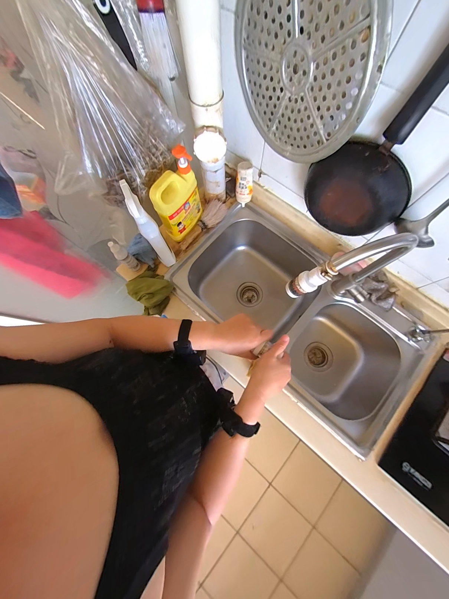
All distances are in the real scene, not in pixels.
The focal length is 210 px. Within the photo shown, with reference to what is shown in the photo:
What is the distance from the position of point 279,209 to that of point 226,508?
1.61 m

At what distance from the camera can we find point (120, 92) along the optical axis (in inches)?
16.21

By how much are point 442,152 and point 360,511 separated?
5.225 feet

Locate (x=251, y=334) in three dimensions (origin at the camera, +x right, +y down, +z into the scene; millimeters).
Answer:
(54, 70, 417)

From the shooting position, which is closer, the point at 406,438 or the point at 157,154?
the point at 157,154

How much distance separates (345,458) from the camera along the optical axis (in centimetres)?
54.9

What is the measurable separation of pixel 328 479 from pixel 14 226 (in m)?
1.72

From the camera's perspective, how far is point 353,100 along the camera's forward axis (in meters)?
0.36

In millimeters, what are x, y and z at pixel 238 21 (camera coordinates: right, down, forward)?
(27, -548, 411)

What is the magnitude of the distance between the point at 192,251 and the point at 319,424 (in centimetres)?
63.8

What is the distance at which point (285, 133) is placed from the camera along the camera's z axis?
493mm

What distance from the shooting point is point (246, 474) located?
4.112 ft

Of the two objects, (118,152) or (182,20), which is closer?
(182,20)

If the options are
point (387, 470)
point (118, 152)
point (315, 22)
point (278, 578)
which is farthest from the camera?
point (278, 578)

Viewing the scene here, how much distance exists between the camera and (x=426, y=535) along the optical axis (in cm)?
49.2

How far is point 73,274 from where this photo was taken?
73.3 cm

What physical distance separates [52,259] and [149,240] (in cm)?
34.1

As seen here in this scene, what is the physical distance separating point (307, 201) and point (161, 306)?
1.731 ft

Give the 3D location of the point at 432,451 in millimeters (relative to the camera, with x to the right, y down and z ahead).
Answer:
(537, 394, 538)

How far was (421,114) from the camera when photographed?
0.34 m

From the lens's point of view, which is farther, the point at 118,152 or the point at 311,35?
the point at 118,152

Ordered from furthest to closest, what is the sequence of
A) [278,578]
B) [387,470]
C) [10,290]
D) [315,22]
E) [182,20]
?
[278,578]
[10,290]
[387,470]
[182,20]
[315,22]

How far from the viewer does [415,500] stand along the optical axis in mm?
515
